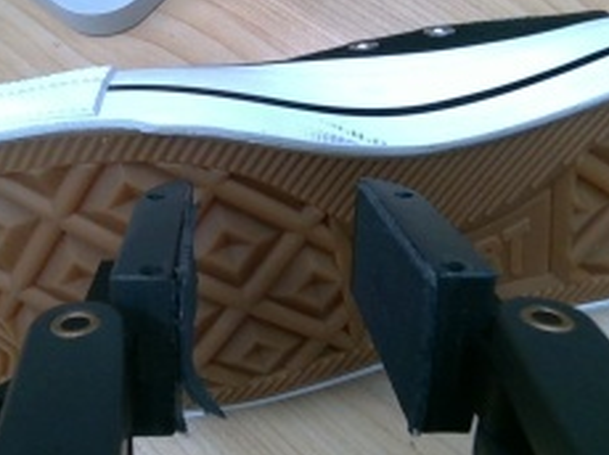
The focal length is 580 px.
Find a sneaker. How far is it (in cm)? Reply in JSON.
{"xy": [581, 128], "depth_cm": 12.2}
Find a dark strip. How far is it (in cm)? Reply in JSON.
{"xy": [398, 112], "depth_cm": 12.5}
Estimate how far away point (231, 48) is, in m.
0.212
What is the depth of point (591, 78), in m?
0.122
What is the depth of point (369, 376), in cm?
17.0
